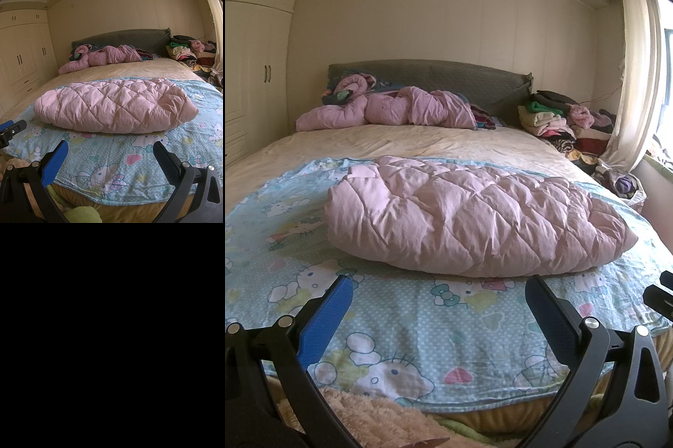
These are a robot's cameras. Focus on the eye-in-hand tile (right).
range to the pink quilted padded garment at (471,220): 29.1 cm
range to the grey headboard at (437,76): 168.8 cm
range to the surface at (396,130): 116.8 cm
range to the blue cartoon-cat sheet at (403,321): 23.8 cm
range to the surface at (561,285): 31.3 cm
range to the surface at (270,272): 23.3 cm
